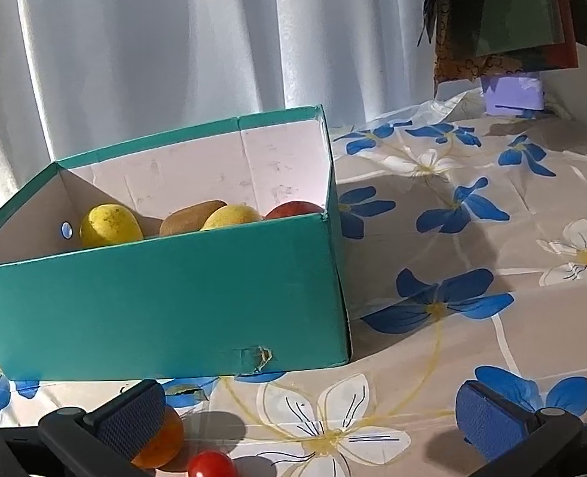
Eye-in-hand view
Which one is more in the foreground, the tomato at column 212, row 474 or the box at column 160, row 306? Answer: tomato
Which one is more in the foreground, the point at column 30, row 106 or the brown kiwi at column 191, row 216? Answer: brown kiwi at column 191, row 216
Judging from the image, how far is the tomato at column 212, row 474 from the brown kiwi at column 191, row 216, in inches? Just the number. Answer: 10.1
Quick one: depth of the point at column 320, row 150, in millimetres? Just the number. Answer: 412
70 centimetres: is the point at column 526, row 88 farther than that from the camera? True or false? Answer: false
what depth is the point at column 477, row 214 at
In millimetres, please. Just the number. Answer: 387
